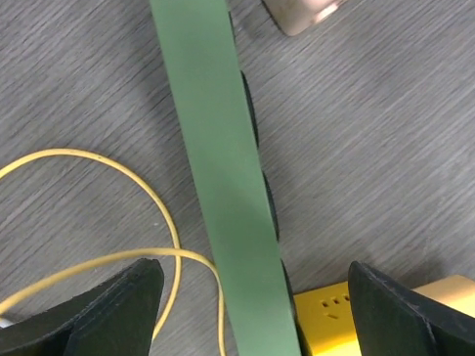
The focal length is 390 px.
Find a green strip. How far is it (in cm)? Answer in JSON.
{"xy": [191, 17], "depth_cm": 13.7}
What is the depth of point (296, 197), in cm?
21.4
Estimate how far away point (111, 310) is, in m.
0.099
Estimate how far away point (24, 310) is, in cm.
20.5
